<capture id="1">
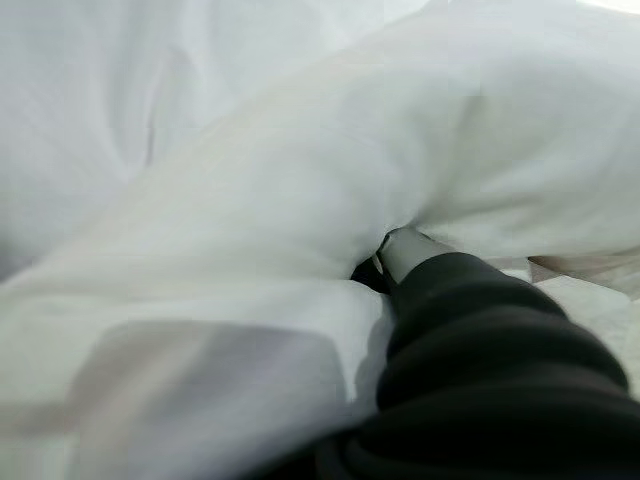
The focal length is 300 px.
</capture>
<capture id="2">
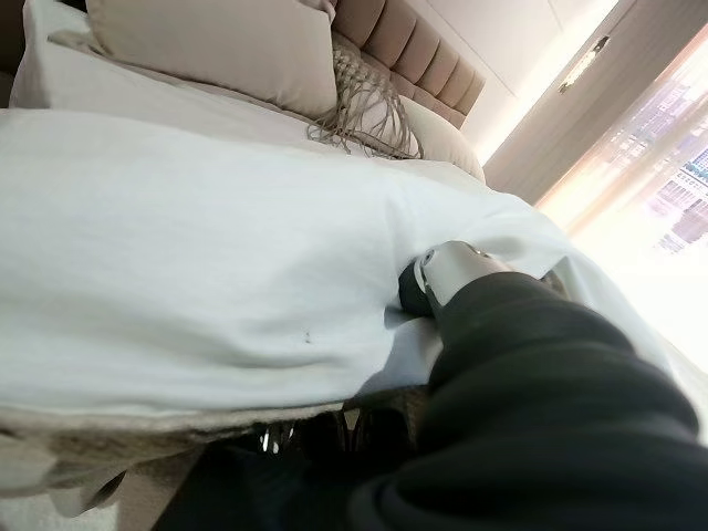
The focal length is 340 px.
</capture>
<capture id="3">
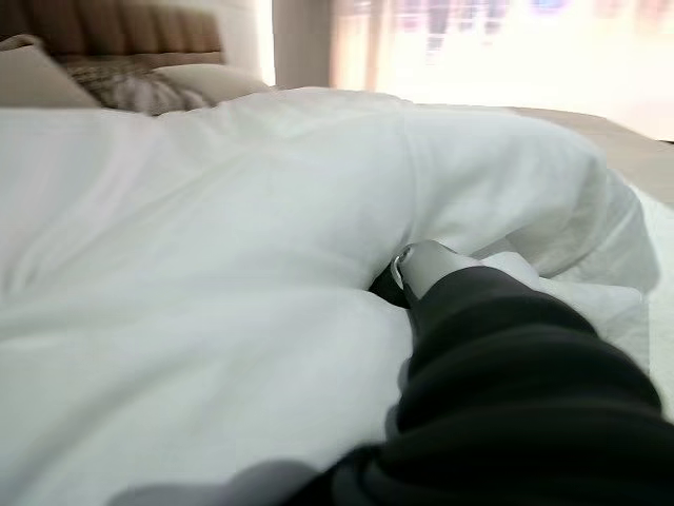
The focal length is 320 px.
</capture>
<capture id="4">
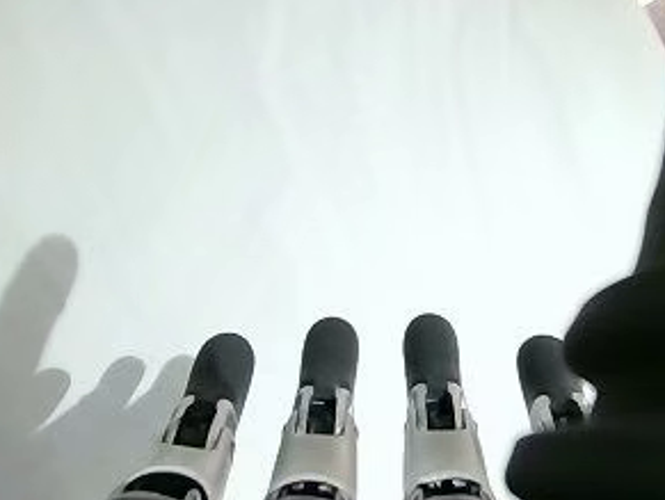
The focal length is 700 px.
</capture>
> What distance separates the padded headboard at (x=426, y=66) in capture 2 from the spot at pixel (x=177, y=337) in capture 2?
about 172.2 cm
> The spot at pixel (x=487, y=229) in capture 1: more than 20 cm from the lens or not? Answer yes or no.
no
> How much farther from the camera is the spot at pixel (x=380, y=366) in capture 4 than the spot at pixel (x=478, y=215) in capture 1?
24.3 cm
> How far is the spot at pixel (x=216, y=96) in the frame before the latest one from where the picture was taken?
about 129.6 cm
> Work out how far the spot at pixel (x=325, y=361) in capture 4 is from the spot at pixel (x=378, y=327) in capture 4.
about 23.1 cm
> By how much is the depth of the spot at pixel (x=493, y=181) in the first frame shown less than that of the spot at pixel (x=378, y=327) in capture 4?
25.5 cm
